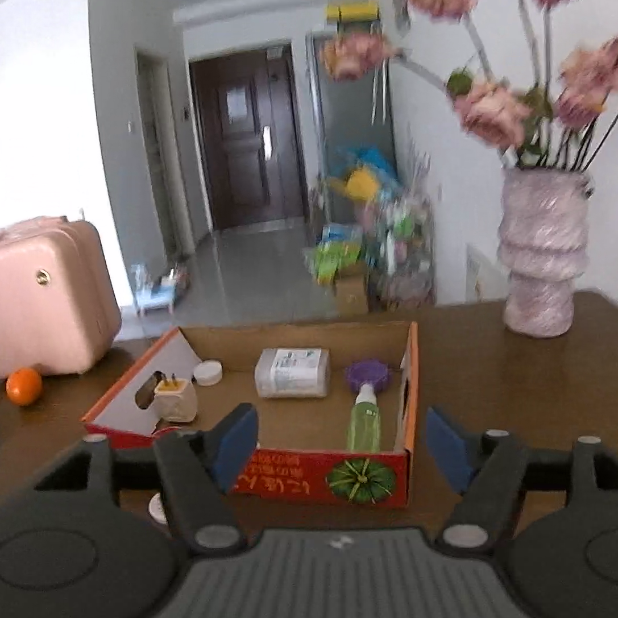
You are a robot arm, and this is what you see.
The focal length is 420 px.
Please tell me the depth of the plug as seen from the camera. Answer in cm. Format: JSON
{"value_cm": 44.9}

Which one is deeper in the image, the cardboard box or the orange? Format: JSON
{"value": "orange"}

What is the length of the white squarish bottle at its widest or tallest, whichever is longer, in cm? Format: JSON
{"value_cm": 8.9}

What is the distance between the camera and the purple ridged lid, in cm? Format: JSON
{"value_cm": 50.1}

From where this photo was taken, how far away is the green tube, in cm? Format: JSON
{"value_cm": 42.2}

